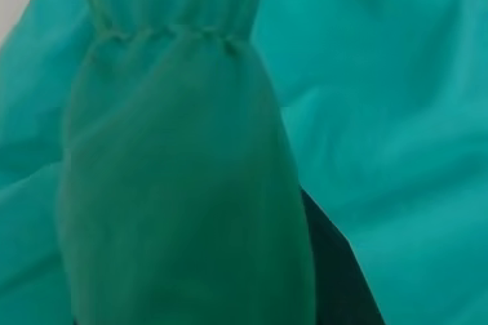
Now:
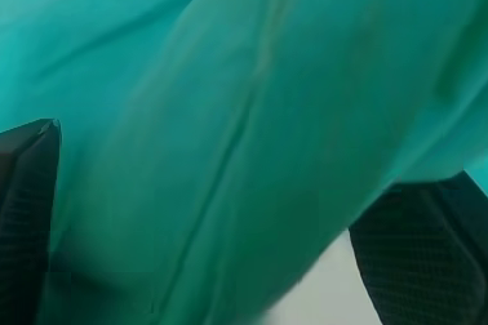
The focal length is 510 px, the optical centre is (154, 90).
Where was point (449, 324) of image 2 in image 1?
on the gripper
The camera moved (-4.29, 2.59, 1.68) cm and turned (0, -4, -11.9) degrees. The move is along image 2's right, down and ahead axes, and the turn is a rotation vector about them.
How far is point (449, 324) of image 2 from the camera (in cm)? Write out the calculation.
In image 1: it moves with the camera, so can't triangulate
Depth: about 6.5 cm
